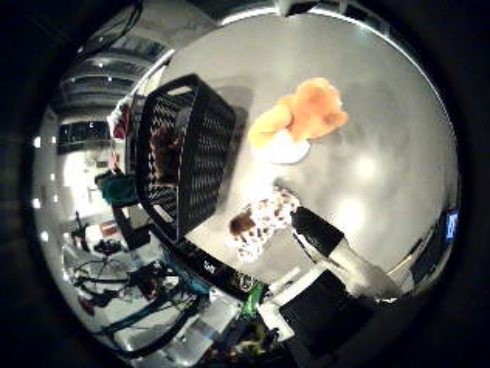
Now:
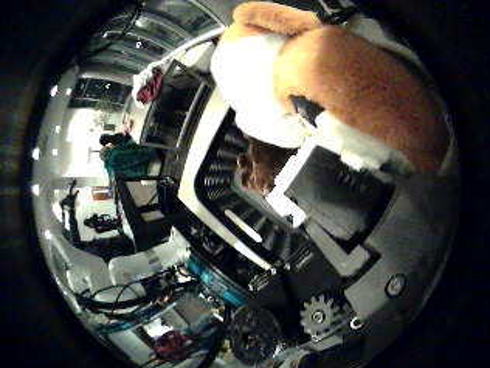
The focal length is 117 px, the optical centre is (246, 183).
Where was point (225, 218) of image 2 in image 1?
[152, 209]
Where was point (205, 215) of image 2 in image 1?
[166, 216]
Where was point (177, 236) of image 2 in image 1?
[154, 238]
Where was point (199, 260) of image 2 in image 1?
[168, 254]
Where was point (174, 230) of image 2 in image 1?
[151, 234]
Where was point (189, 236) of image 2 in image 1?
[162, 237]
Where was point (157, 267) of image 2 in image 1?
[140, 263]
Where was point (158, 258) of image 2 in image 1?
[140, 255]
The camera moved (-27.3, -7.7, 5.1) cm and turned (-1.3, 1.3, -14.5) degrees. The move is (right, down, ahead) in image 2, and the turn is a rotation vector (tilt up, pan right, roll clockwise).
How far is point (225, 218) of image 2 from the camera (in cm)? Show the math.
Match in image 1: (152, 209)
Lens distortion: too large to triangulate
Estimated depth ≈ 25.2 cm
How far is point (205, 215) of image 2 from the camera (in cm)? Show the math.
Match in image 1: (166, 216)
Lens distortion: too large to triangulate
Estimated depth ≈ 43.9 cm
